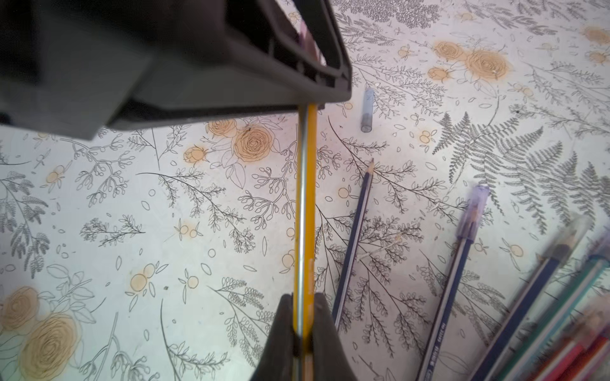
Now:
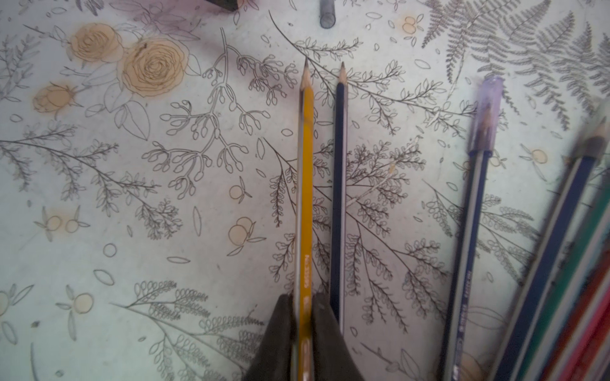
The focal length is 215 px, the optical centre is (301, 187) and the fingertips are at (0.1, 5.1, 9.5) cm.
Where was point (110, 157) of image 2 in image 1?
[220, 195]
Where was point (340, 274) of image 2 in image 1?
[351, 303]
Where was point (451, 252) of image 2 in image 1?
[433, 307]
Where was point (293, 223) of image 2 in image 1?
[324, 261]
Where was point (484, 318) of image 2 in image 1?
[453, 363]
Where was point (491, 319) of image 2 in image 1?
[459, 366]
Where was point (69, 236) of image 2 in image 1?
[190, 239]
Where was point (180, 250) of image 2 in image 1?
[251, 262]
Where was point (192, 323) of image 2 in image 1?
[252, 311]
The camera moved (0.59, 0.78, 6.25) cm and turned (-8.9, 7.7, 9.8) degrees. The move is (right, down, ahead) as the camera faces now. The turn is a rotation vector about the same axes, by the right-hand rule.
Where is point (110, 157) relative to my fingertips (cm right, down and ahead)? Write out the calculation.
In image 1: (220, 195)
Lens distortion: small
Without the rotation = (220, 195) rotated by (8.9, -7.7, -9.8) degrees = (185, 178)
Disparity in x = 185 − 110 = 75 px
Pixels from centre = 185 − 301 = -116 px
Depth = (focal length × move right − pixels from centre × move ahead) ÷ disparity = (215 × 0.59 − (-116) × 6.25) ÷ 75 = (126.85 − (-725)) ÷ 75 = 851.85 ÷ 75 = 11.4 cm
Right of the camera = (x − centre x) × depth ÷ focal length = (110 − 301) × 11.4 ÷ 215 = -10.1 cm
Down from the camera = (y − centre y) × depth ÷ focal length = (157 − 187) × 11.4 ÷ 215 = -1.6 cm
Offset = (right, down, depth) − fingertips = (-10.1, -1.6, 11.4) − (0.1, 5.1, 9.5) = (-10.2, -6.7, 1.9) cm
Between the fingers? no
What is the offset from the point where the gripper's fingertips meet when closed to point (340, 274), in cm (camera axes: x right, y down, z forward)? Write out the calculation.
In image 1: (351, 303)
Lens distortion: small, but non-square pixels can throw off triangulation
Depth by eye ≈ 10.2 cm
Right of the camera ≈ 1.9 cm
Down from the camera ≈ 3.9 cm
Offset = (right, down, depth) − fingertips = (1.9, 3.9, 10.2) − (0.1, 5.1, 9.5) = (1.8, -1.2, 0.7) cm
Between the fingers? maybe
